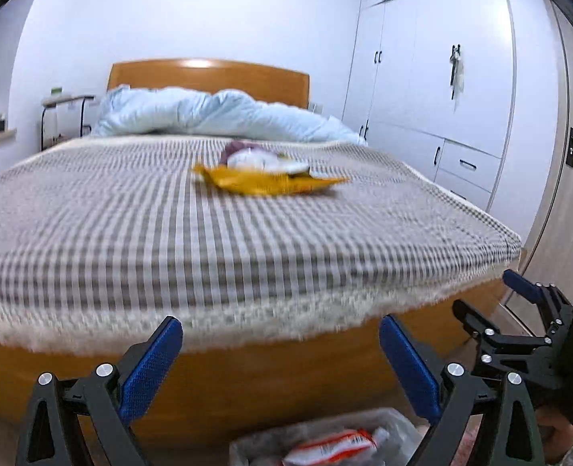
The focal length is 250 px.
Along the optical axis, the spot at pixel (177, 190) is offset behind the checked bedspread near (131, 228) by 0.086 meters.
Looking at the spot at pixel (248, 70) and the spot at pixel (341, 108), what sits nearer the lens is the spot at pixel (248, 70).
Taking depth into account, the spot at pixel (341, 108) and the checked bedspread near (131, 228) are 2.504 meters apart.
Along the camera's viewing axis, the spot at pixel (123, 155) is 0.492 meters out.
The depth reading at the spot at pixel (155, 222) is 0.196 meters.
